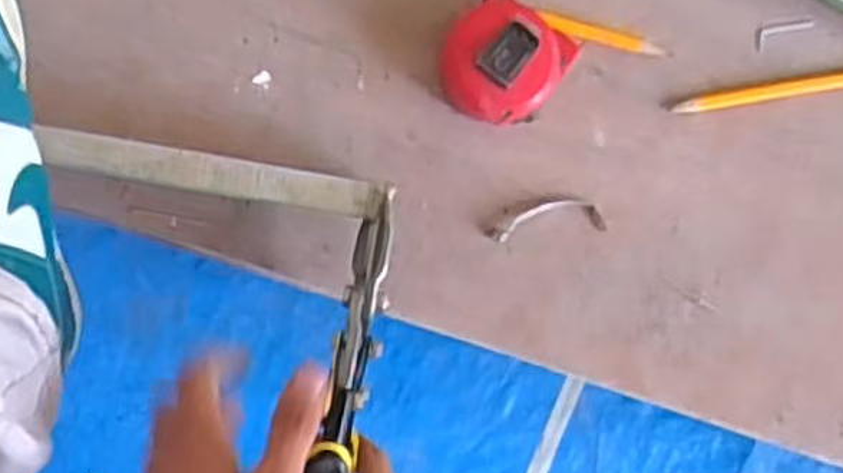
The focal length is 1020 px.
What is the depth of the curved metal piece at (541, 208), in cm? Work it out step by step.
Endpoints: (484, 228), (601, 214)
Real size ≈ 6.6 cm
Size in pixels = √((601 - 484)² + (228 - 214)²) = 118 px
Depth = focal length · real size / size in pixels = 1020 · 6.6 / 118 = 57.1 cm
